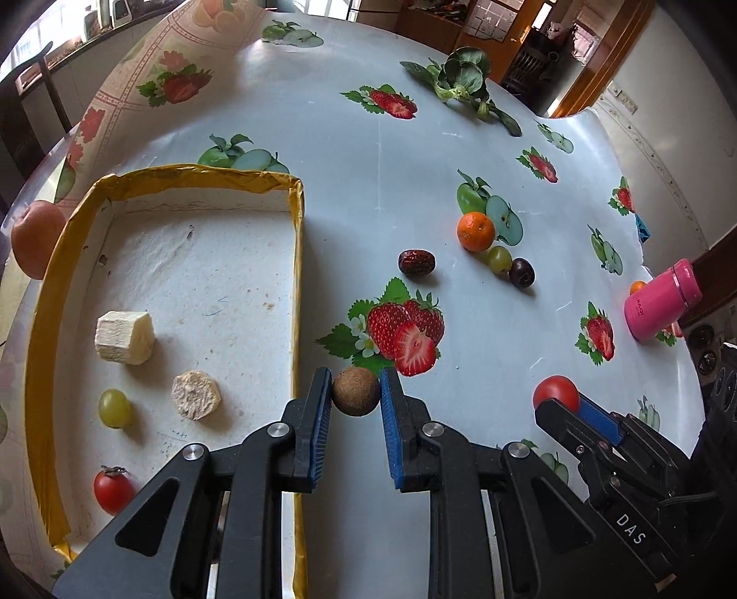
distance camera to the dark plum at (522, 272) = 8.9 inches
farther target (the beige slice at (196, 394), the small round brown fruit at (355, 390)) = The beige slice
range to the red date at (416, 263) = 8.3 inches
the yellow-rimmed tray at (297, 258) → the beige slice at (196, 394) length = 3.9 inches
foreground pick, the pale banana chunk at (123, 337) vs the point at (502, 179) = The pale banana chunk at (123, 337)
